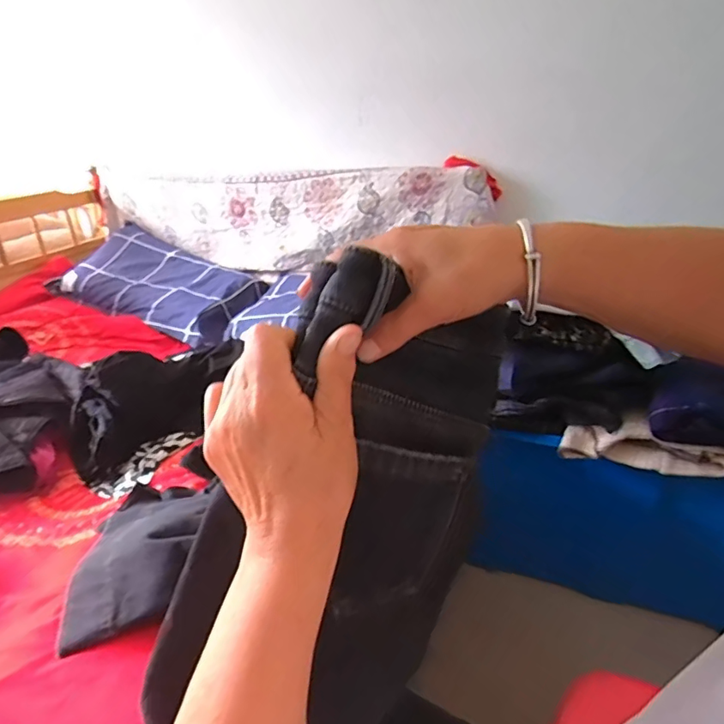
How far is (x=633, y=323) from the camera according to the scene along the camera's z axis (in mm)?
326

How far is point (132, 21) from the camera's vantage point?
162.9 centimetres

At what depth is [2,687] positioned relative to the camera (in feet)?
1.887

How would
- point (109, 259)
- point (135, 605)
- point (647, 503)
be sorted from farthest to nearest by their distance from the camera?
point (109, 259), point (647, 503), point (135, 605)

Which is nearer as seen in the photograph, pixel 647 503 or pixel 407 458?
pixel 407 458

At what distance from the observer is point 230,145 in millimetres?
1967

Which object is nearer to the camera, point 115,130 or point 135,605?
point 135,605

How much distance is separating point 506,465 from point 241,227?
108.6cm

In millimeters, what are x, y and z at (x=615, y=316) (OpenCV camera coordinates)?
(159, -29, 325)

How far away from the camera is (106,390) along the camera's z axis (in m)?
0.988

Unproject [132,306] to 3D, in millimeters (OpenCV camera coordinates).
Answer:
(-696, -168, 1571)

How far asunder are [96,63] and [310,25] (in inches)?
31.39

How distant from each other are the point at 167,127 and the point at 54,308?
0.847m

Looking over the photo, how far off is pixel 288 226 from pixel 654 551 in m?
1.272

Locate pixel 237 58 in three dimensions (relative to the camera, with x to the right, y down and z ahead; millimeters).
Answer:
(-405, -984, 1680)

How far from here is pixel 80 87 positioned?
181.9 centimetres

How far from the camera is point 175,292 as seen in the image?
61.83 inches

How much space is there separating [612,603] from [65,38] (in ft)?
7.517

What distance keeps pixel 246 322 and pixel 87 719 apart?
3.299 feet

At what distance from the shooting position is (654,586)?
1.123 metres

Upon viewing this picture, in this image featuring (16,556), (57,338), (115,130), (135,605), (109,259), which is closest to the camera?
(135,605)

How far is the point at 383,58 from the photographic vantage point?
4.547 ft
